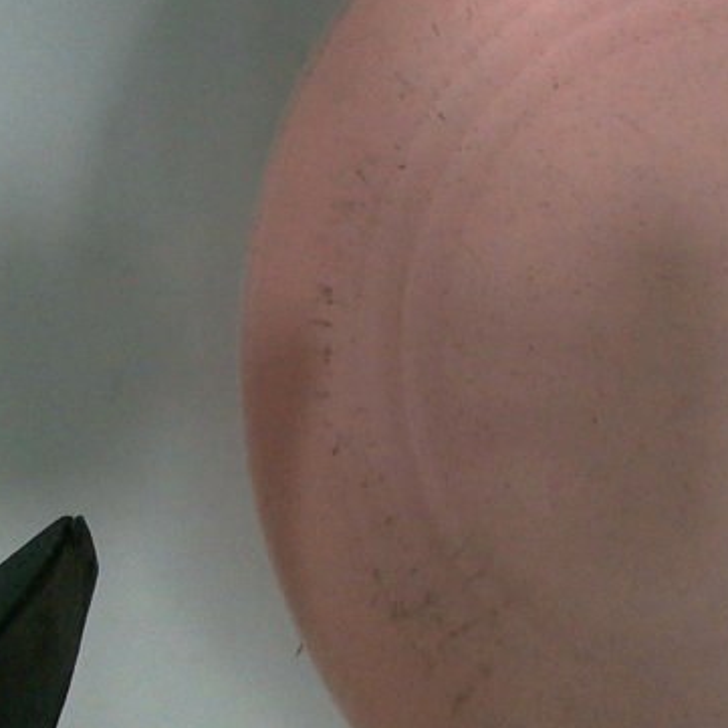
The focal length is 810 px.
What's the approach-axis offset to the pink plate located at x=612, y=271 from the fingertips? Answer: 7.0 centimeters
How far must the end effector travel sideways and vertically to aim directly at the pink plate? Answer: right: 4.7 centimeters, up: 0.4 centimeters
